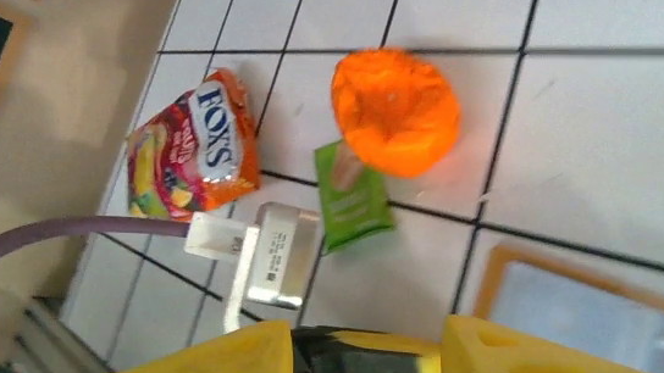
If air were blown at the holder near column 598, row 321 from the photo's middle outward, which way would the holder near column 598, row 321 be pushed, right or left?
right

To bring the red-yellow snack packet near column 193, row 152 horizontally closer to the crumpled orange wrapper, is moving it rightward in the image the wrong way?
no

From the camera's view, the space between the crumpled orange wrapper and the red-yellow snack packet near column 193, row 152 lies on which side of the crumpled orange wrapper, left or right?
left

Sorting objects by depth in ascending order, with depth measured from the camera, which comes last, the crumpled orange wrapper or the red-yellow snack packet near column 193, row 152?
the red-yellow snack packet

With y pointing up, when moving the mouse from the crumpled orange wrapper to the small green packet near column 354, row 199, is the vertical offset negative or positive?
negative

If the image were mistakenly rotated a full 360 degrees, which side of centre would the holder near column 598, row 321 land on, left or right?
right

